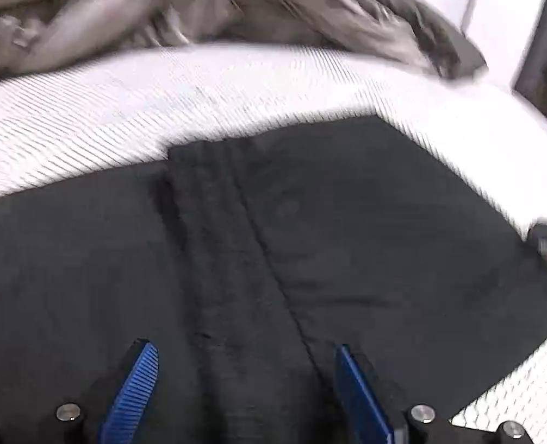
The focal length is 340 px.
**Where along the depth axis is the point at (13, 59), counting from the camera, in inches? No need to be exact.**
Approx. 14in

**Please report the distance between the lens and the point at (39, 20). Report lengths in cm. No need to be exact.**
Approx. 35cm

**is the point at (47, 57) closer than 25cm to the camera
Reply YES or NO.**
NO

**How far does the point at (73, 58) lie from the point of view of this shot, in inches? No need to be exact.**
Approx. 17in

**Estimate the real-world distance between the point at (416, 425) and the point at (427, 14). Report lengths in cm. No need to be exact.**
Approx. 110cm

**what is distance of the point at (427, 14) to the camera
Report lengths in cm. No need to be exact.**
Approx. 81cm

